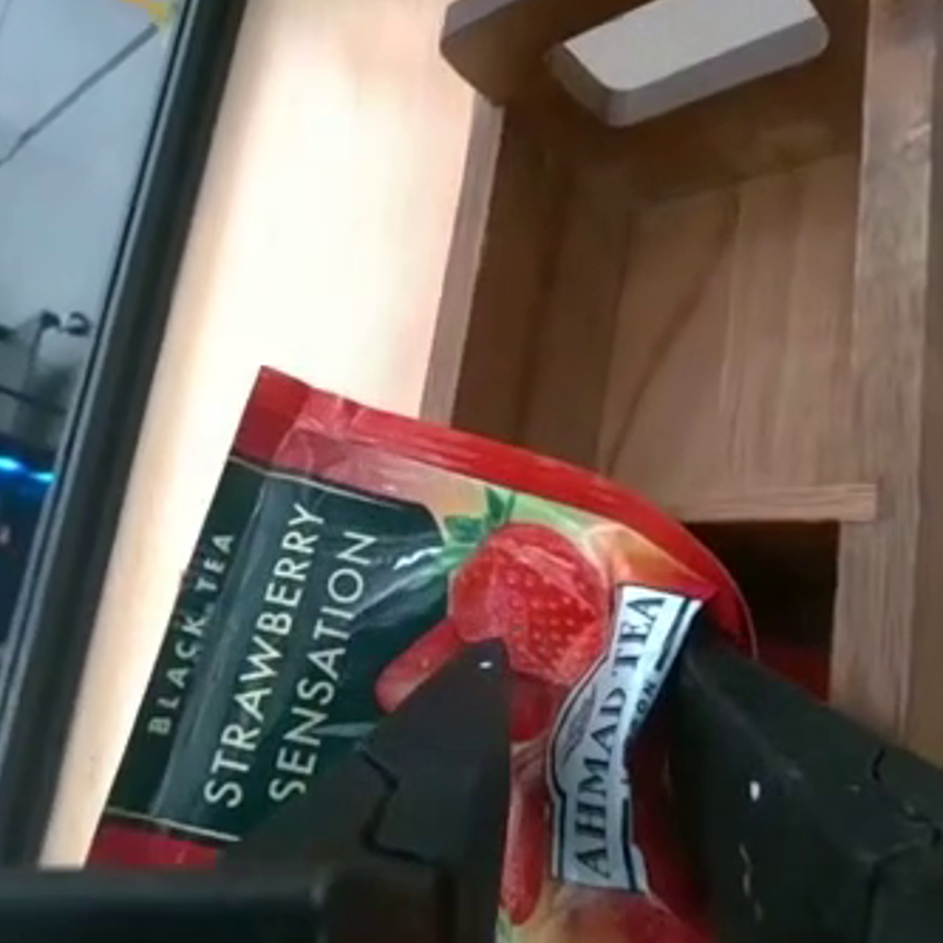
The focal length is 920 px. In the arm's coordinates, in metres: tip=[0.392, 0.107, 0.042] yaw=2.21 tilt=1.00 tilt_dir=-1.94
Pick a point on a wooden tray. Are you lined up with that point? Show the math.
Wooden tray: at (825, 293)
Where the gripper would land, going straight down: (579, 658)
Gap right in the picture ≈ 0.025 m
Gap up in the picture ≈ 0.067 m
Picture right, in the arm's axes = (cos(yaw), sin(yaw)) = (cos(2.21), sin(2.21)) = (-0.597, 0.803)
Picture up, in the arm's axes = (-sin(yaw), cos(yaw)) = (-0.803, -0.597)
Move = gap right * picture right + gap up * picture up = 0.025 * (-0.597, 0.803) + 0.067 * (-0.803, -0.597) = (-0.069, -0.020) m
New position = tip + move = (0.392, 0.107) + (-0.069, -0.020) = (0.323, 0.087) m
Length of the move = sqrt((-0.069)^2 + (-0.020)^2) = 0.072 m
Lined up (within 0.02 m)? 0.072 >= 0.02, so no
